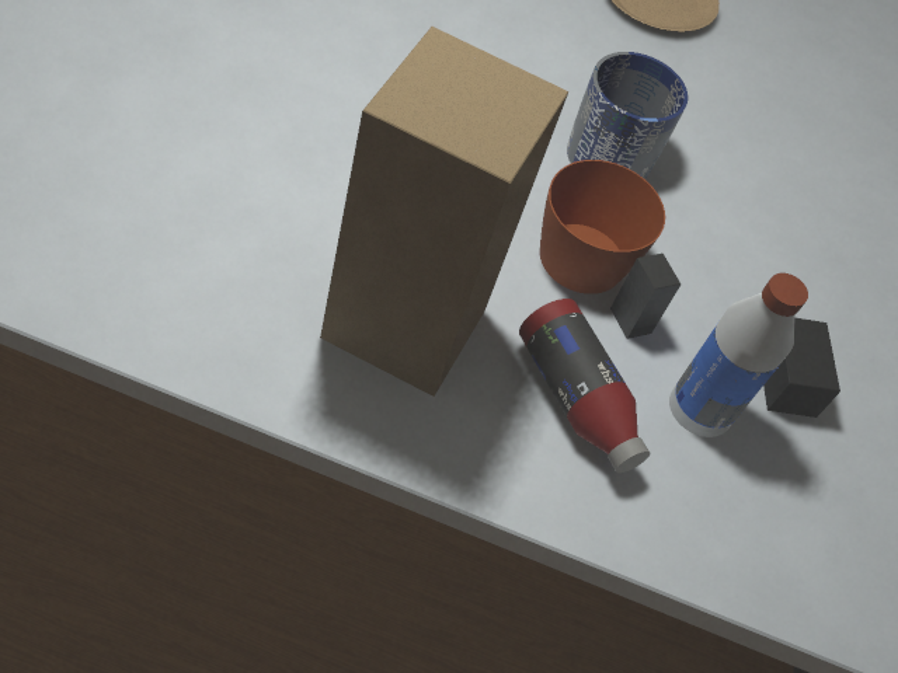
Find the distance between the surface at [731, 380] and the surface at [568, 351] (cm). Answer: 12.7
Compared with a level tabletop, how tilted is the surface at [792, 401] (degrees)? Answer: 90
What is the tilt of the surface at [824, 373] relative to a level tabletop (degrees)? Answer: 0
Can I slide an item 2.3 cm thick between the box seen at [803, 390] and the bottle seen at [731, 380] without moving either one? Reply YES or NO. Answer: YES
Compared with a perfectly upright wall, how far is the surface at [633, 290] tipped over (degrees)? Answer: 0
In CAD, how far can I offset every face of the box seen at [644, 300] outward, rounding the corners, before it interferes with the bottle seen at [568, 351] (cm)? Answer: 4.7
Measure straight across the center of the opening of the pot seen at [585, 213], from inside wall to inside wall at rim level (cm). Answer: 10.0
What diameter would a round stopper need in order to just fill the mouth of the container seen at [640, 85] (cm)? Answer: 8.3
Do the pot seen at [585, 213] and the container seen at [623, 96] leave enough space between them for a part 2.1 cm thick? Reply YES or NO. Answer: YES
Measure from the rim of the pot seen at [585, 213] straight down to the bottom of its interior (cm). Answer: 7.2
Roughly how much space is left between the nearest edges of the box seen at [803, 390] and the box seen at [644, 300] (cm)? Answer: 9.9
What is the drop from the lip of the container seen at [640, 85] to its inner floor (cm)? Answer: 9.3
